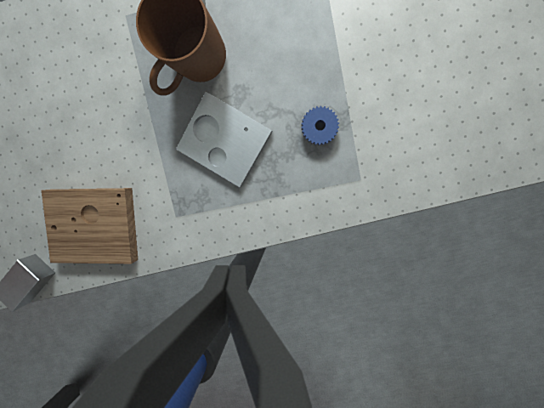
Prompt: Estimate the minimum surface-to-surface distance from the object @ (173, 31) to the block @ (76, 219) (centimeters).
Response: 16.6cm

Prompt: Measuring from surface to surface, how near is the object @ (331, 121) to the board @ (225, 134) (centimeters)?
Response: 4.6cm

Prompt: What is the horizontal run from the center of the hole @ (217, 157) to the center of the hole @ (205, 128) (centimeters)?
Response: 4.8cm

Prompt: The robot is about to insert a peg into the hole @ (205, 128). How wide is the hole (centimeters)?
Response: 4.3cm

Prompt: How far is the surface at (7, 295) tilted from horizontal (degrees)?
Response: 0°

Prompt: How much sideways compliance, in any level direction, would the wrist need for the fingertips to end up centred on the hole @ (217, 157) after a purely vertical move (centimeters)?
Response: 12.2cm

